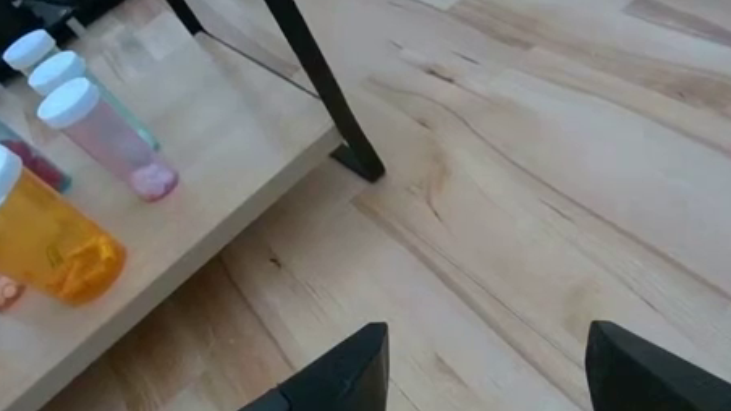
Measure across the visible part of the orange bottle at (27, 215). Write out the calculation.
Physical size ≈ 4.2 cm
Opposite edges: (1, 272), (43, 181)
Apparent size = sqrt((43 - 1)^2 + (272 - 181)^2) = 100 px
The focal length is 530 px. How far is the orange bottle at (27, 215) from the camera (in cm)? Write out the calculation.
Depth = focal length * physical size / apparent size = 530 * 4.2 / 100 = 22.3 cm
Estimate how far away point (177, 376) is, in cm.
26.2
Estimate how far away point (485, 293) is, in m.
0.235
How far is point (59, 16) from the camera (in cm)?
59.1
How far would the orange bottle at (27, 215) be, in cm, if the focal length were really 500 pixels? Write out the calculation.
Depth = focal length * physical size / apparent size = 500 * 4.2 / 100 = 21.0 cm
